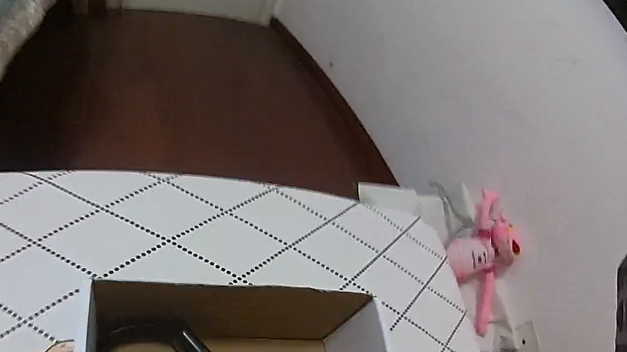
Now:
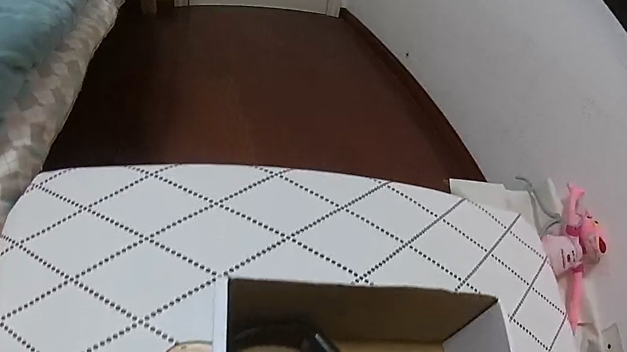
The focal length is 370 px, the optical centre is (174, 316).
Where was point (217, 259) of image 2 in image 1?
[98, 262]
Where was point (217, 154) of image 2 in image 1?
[128, 157]
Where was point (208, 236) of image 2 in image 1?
[91, 240]
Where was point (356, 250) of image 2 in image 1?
[237, 252]
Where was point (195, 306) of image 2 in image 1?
[75, 307]
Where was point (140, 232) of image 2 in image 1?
[29, 237]
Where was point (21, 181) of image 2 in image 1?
out of view
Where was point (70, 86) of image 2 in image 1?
out of view
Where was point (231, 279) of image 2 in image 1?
[96, 280]
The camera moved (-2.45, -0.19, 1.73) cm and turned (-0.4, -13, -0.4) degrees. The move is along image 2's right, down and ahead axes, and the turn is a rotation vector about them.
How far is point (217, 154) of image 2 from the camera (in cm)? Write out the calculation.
In image 1: (128, 157)
Lens distortion: too large to triangulate
Estimated depth ≈ 92.5 cm
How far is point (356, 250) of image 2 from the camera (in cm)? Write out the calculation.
In image 1: (237, 252)
Lens distortion: too large to triangulate
Estimated depth ≈ 25.8 cm
